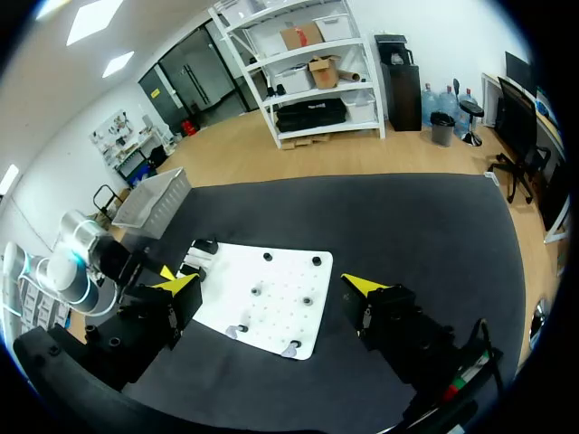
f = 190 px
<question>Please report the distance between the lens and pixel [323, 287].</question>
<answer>Approximately 24.2 cm.</answer>
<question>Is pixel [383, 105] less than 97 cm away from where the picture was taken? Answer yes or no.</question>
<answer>no</answer>
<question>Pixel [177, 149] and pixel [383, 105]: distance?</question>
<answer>Close to 413.3 cm.</answer>
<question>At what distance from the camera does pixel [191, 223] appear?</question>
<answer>It's roughly 46.1 cm from the lens.</answer>
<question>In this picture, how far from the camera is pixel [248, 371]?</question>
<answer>Approximately 19.5 cm.</answer>
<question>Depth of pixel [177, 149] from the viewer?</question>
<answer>Somewhere near 385.7 cm.</answer>
